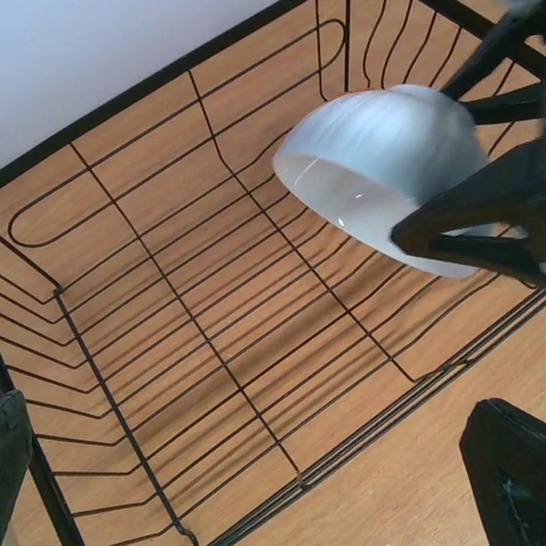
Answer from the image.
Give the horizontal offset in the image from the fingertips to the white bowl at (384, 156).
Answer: 5.7 cm to the right
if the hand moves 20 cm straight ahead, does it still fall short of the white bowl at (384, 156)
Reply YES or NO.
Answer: NO
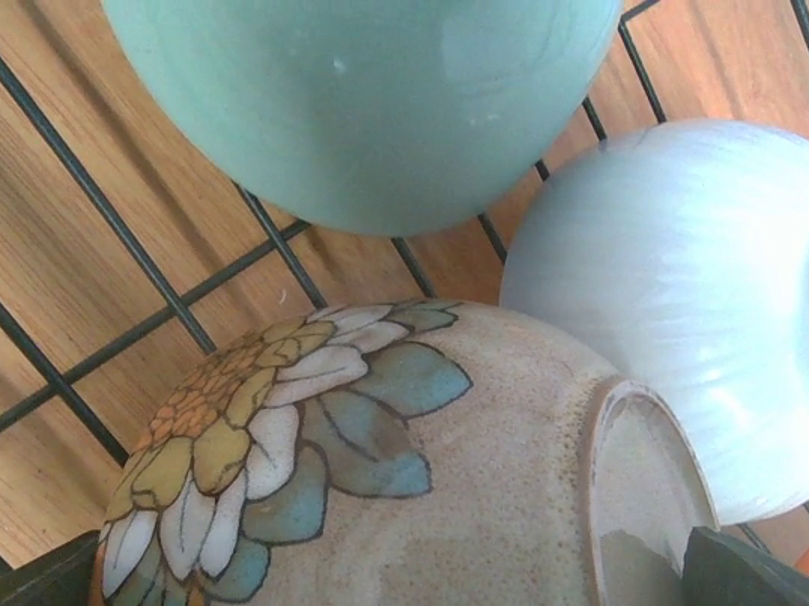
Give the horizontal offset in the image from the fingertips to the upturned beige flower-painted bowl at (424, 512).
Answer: 0.2 cm to the right
